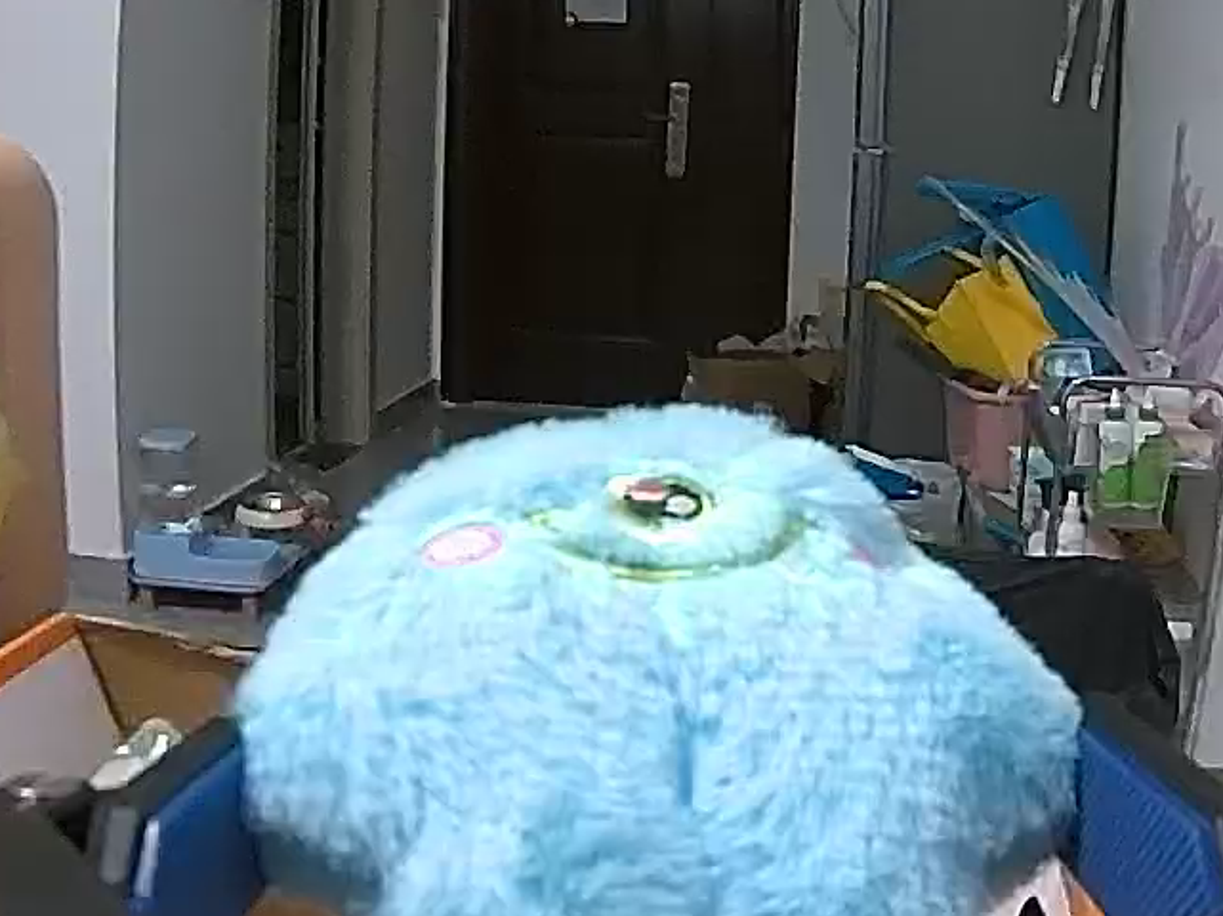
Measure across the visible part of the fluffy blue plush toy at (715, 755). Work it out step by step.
Real span ≈ 7.6 cm
Endpoints: (243, 736), (1073, 770)
Span in pixels = √((1073 - 243)² + (770 - 736)²) = 831 px
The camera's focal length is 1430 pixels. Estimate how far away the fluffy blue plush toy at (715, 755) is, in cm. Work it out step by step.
Distance = focal length × real span / span in pixels = 1430 × 7.6 / 831 = 13.1 cm
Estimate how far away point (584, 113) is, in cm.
476.8
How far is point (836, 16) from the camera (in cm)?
463.8
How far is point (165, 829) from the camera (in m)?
0.100
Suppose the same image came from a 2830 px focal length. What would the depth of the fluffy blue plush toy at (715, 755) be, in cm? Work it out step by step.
Distance = focal length × real span / span in pixels = 2830 × 7.6 / 831 = 25.9 cm
